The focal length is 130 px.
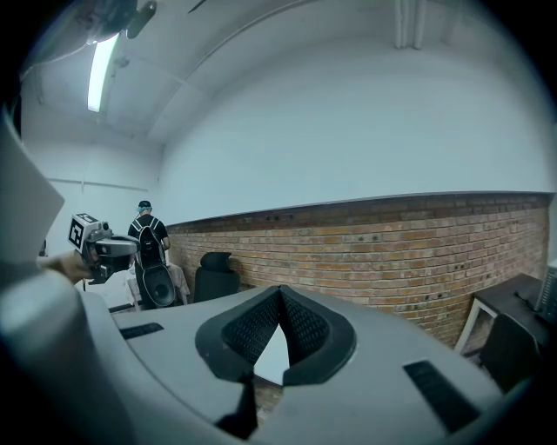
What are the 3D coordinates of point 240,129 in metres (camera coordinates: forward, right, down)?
(0.995, -0.356, -0.818)

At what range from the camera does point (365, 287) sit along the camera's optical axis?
70.1cm

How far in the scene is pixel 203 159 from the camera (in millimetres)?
1243

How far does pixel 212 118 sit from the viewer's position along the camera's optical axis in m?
1.222

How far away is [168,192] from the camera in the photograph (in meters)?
1.737

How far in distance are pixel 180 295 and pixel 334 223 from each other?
8.393 feet

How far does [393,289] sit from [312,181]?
850 mm

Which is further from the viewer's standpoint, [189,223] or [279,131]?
[189,223]

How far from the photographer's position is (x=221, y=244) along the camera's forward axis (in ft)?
4.210

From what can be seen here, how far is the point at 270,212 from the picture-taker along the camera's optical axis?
102.0cm

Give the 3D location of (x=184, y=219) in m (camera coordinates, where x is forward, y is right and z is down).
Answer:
(1.410, -1.182, -0.035)

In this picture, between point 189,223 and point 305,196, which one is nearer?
point 305,196

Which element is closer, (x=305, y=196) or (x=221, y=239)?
(x=305, y=196)

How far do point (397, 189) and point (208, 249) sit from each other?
1.740m

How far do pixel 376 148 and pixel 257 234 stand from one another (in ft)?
3.313

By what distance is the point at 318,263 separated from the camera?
2.776ft

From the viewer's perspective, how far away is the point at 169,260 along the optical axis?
2.067 m
